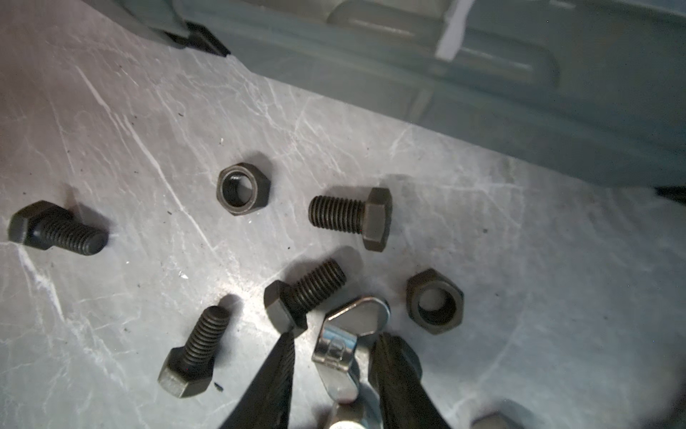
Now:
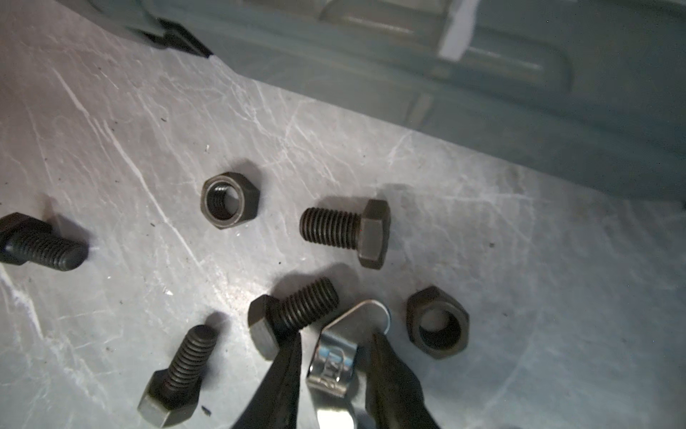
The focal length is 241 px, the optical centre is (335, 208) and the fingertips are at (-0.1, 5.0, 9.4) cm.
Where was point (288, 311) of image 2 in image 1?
[300, 291]
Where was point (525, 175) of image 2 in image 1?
[516, 166]
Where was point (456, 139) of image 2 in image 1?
[453, 132]
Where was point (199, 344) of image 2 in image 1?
[214, 322]
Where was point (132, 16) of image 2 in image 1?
[161, 19]
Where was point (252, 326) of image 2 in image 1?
[269, 307]
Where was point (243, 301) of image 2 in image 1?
[254, 283]
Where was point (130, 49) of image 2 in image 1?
[149, 49]
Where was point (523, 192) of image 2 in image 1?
[514, 182]
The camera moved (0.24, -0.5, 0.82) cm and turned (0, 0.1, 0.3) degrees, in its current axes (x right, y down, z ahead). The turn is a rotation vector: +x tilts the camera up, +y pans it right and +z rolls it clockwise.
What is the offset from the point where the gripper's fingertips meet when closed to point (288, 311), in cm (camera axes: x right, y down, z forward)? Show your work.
Same point in image 1: (300, 291)
Lens distortion: small
Corrected for the turn = (300, 291) rotated by (0, -0.1, -0.3) degrees = (300, 291)
Parallax in y = 291 - 311 = -20 px
Pixels from centre = 291 - 208 = 83 px
Depth = (focal length * move down - pixels from centre * move ahead) / parallax = (241 * (-0.5) - 83 * 0.82) / (-20) = (-120.5 - 68.06) / (-20) = -188.56 / (-20) = 9.4 cm
Right of the camera: about -1.8 cm
Down from the camera: about 3.8 cm
From the fingertips = (right, down, depth) - fingertips = (-1.8, 3.8, 9.4) - (-0.1, 5.0, 9.4) = (-1.7, -1.2, 0.0) cm
Between the fingers? maybe
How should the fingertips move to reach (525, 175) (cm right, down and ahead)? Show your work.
Same point in image 1: (516, 166)
Lens distortion: small
Corrected for the turn = (516, 166) rotated by (0, -0.1, -0.3) degrees = (515, 165)
Parallax in x = 515 - 525 = -10 px
Pixels from centre = 515 - 335 = 180 px
Depth = (focal length * move right - pixels from centre * move ahead) / parallax = (241 * 0.24 - 180 * 0.82) / (-10) = (57.84 - 147.6) / (-10) = -89.76 / (-10) = 9.0 cm
Right of the camera: about 7.2 cm
Down from the camera: about -1.1 cm
From the fingertips = (right, down, depth) - fingertips = (7.2, -1.1, 9.0) - (-0.1, 5.0, 9.4) = (7.3, -6.1, -0.4) cm
Between the fingers? no
